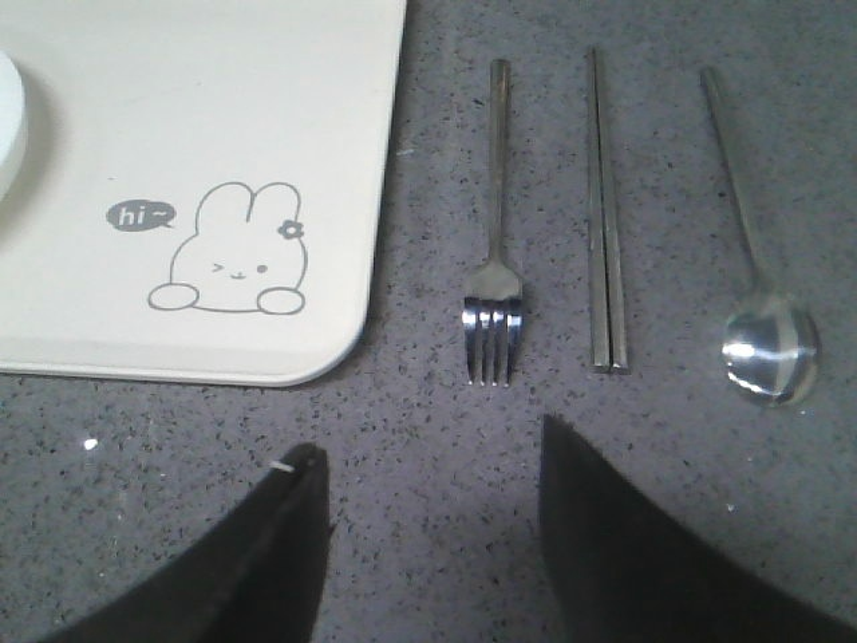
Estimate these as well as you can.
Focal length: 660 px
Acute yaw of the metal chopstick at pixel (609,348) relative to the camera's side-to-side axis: 84 degrees
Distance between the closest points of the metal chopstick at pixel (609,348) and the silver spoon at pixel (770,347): 3.7 centimeters
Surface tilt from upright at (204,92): 90 degrees
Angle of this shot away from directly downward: 28 degrees
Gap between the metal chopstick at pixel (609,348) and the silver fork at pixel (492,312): 2.9 centimeters
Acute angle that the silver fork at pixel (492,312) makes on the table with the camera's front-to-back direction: 7 degrees
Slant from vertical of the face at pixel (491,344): 79 degrees
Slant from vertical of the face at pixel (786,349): 90 degrees
